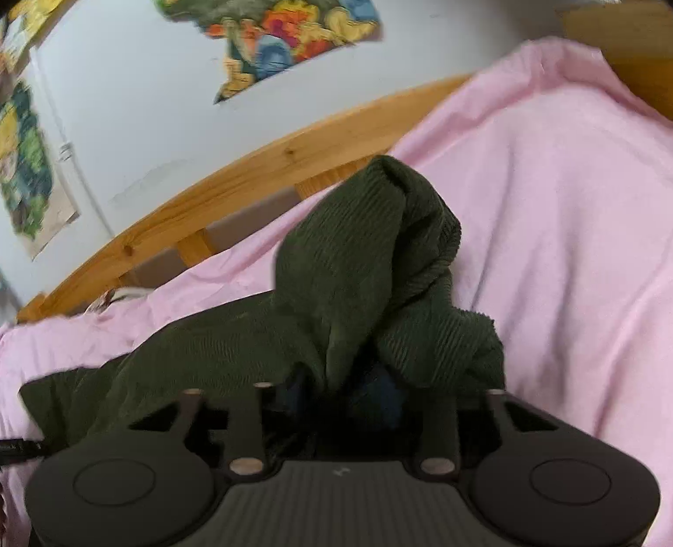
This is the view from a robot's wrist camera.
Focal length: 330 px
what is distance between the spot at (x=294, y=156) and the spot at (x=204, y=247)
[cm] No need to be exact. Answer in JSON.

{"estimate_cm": 18}

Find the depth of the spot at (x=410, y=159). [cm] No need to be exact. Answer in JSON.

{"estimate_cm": 32}

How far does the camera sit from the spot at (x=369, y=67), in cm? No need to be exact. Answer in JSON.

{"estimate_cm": 37}

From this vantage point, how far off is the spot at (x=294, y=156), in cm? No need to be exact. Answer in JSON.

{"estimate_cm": 38}

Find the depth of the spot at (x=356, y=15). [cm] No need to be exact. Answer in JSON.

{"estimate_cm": 33}

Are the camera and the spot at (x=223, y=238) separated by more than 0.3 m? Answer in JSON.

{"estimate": true}

